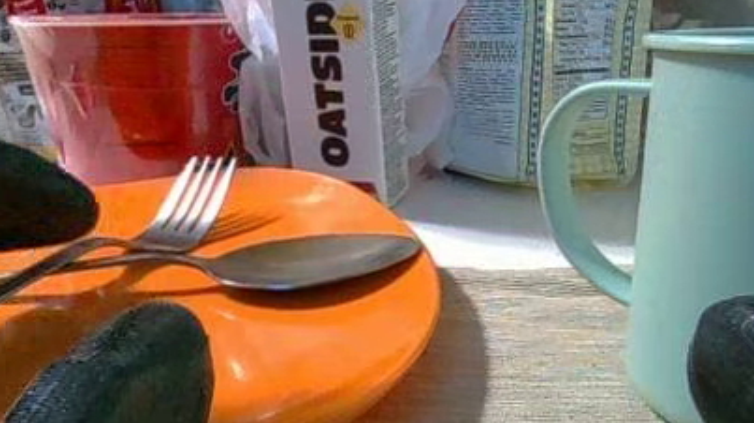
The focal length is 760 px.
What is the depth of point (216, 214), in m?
0.274
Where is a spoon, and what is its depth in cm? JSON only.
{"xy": [302, 262], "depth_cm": 22.2}
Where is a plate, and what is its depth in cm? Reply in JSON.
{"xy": [305, 358], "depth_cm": 17.4}
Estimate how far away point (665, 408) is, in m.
0.160
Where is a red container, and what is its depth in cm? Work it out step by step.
Location: (135, 87)
Opposite edges: (42, 101), (235, 95)
Size in pixels = √((235 - 42)² + (101 - 95)²) = 193 px
Actual size ≈ 9.1 cm
Distance = focal length · actual size / size in pixels = 760 · 9.1 / 193 = 35.8 cm
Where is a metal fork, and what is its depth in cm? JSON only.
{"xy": [193, 203], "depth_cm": 28.2}
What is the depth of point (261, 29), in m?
0.323
